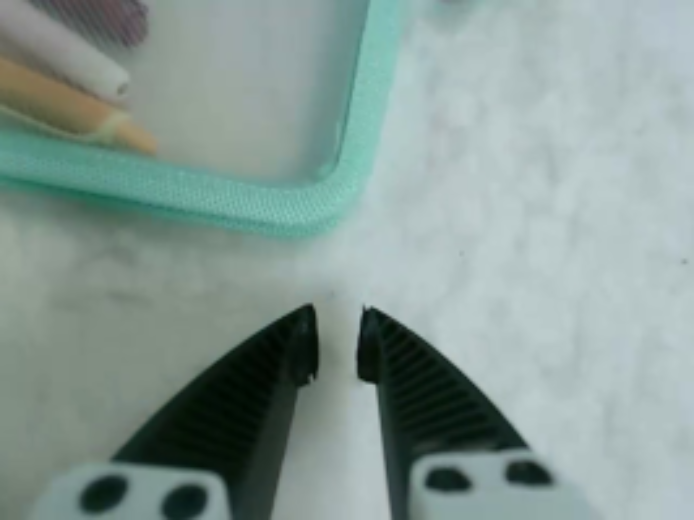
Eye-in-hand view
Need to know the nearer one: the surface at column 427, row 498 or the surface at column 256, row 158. the surface at column 427, row 498
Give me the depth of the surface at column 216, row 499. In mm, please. 77 mm
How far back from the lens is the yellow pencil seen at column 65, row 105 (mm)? 148 mm
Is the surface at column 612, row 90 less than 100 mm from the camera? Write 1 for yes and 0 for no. 0
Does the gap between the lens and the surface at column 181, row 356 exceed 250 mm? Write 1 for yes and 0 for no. 0
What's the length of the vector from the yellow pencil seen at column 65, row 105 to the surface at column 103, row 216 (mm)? 35 mm
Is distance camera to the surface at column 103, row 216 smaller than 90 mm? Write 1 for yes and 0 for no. 0
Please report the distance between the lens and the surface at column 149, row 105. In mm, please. 162 mm
